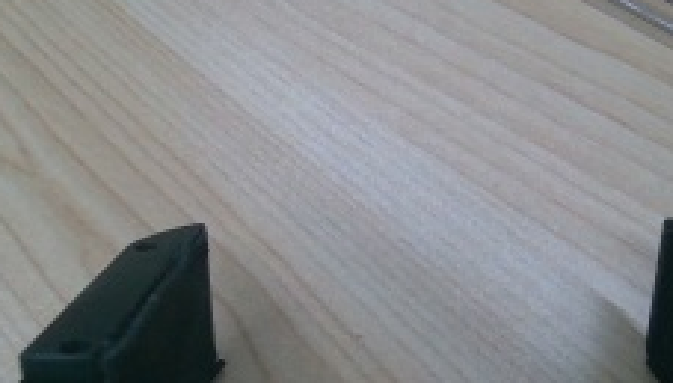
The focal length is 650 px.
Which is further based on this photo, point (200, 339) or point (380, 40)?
point (380, 40)

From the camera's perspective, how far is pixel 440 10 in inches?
5.71

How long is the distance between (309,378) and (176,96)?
0.066m

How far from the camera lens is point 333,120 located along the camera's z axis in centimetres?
13.0

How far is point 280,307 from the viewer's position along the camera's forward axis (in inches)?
4.32

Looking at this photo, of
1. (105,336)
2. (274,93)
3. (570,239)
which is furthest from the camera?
(274,93)

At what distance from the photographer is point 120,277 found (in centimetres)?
7.7

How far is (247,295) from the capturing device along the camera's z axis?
0.111m

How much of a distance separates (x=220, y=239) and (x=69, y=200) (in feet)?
0.100

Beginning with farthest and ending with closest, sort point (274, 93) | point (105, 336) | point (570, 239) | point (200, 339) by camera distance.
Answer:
1. point (274, 93)
2. point (570, 239)
3. point (200, 339)
4. point (105, 336)

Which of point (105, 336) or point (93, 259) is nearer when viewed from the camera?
point (105, 336)

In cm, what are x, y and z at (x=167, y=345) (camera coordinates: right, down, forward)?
(-1.9, 1.8, 7.4)

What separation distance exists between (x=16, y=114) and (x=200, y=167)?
42 millimetres

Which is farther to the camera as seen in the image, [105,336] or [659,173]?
[659,173]

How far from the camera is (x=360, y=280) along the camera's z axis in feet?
0.366

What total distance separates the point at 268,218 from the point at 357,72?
0.038 m

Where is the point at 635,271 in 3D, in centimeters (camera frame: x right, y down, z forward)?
(5.2, 1.4, 10.9)

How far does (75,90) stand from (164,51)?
20mm

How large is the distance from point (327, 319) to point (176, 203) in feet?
0.121

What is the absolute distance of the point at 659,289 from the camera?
8.5 cm

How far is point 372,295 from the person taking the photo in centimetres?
11.0

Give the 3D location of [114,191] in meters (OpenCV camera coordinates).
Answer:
(-0.042, 0.000, 0.124)

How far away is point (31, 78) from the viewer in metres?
0.141
